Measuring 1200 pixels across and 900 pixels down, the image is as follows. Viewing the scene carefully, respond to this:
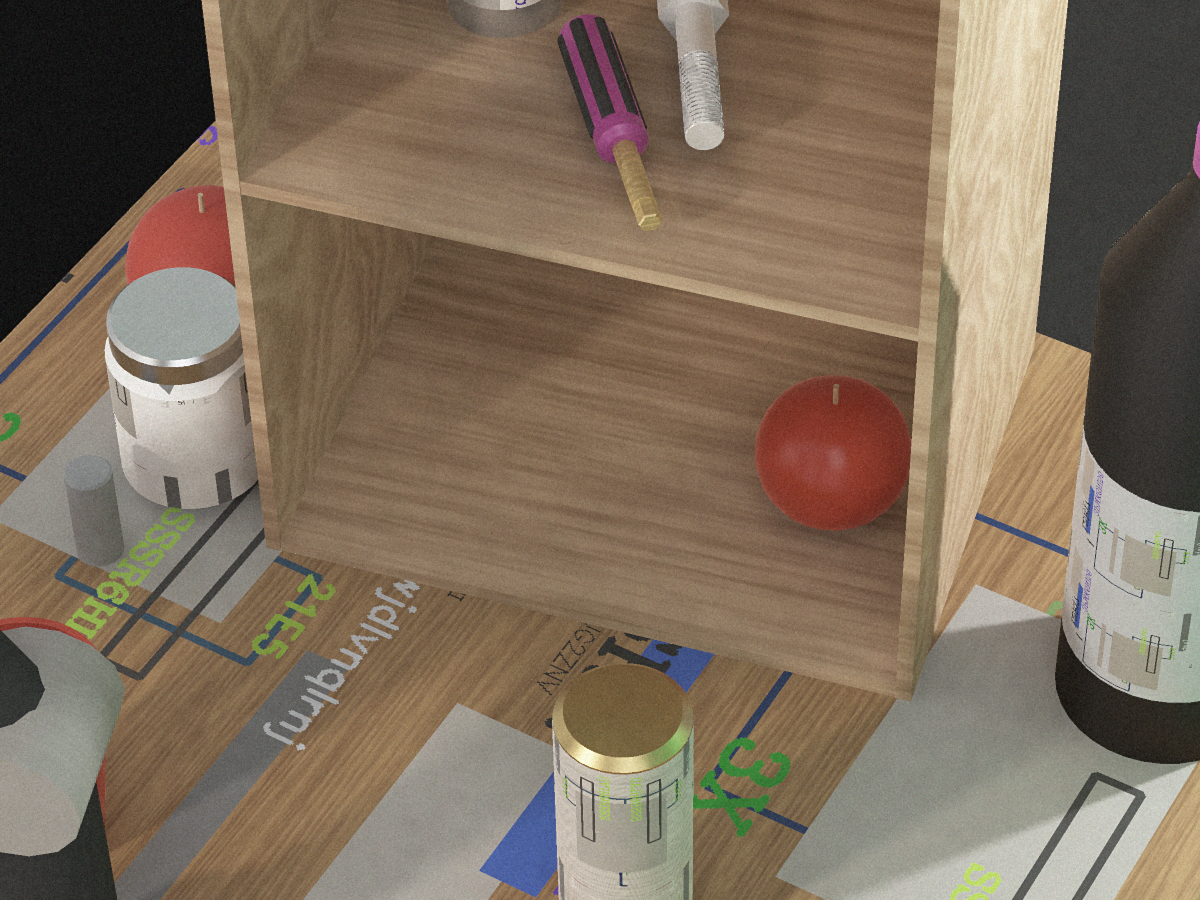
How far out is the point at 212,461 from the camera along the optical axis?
1.658 m

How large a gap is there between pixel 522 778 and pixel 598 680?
0.150m

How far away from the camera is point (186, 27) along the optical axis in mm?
3054

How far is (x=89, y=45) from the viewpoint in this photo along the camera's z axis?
9.621 ft

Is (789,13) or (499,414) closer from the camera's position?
(789,13)

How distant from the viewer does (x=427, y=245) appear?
178.2cm

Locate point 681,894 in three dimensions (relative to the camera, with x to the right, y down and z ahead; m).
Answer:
(0.032, 0.173, 1.490)

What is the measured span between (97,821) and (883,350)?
49.6cm

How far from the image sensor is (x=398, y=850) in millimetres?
1555

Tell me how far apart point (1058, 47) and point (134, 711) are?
477mm

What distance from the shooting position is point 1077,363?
5.703 feet

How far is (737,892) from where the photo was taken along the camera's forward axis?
5.046ft

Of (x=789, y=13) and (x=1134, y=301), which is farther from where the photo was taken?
(x=789, y=13)

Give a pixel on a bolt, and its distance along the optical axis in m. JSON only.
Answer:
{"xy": [697, 66], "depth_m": 1.521}

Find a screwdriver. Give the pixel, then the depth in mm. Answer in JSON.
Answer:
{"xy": [609, 107], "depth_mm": 1501}

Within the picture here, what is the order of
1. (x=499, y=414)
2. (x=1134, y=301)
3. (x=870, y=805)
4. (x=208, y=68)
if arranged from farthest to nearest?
(x=208, y=68), (x=499, y=414), (x=870, y=805), (x=1134, y=301)

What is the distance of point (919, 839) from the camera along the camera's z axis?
155.5cm

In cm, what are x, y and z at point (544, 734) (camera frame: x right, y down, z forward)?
(-2.3, 11.9, 159.5)

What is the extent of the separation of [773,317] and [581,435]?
0.375 feet
